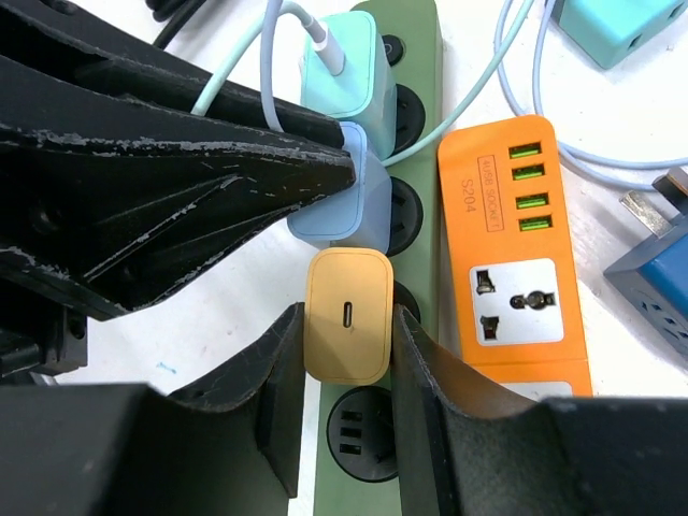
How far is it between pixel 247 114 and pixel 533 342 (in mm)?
137

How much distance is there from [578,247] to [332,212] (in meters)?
0.124

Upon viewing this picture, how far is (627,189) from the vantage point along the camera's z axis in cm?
18.9

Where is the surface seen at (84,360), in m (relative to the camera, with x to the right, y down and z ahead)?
(-0.073, 0.026, 0.114)

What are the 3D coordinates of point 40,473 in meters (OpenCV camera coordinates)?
(-0.023, 0.015, 0.030)

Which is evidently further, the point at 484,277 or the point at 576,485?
the point at 484,277

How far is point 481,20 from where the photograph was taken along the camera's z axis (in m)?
0.214

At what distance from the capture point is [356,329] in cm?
13.3

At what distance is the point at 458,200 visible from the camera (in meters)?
0.184

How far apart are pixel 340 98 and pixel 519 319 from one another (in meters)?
0.112

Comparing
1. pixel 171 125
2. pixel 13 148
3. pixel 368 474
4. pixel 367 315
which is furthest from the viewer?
pixel 368 474

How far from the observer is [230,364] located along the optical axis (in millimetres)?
92

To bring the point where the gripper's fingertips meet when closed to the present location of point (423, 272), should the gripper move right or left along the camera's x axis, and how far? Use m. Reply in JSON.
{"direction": "right", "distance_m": 0.031}

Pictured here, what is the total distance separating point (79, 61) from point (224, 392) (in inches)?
3.26

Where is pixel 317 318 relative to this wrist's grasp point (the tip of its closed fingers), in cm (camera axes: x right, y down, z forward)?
(-1.0, -0.1, -1.4)

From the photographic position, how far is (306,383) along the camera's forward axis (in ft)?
0.357

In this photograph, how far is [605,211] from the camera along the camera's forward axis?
0.628ft

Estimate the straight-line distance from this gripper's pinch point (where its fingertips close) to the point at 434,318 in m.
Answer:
0.048

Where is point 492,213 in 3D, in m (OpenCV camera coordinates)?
(0.059, -0.022, 0.179)

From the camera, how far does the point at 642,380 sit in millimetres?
183

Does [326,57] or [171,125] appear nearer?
[171,125]

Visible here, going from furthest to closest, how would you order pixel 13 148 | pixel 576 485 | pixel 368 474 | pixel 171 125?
pixel 368 474 > pixel 171 125 > pixel 13 148 > pixel 576 485

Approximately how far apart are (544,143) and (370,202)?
84 mm

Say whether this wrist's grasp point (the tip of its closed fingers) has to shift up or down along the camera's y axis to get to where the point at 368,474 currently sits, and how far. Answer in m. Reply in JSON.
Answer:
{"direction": "down", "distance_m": 0.062}

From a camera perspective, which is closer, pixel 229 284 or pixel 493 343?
pixel 493 343

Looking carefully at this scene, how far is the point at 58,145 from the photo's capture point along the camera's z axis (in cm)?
7.5
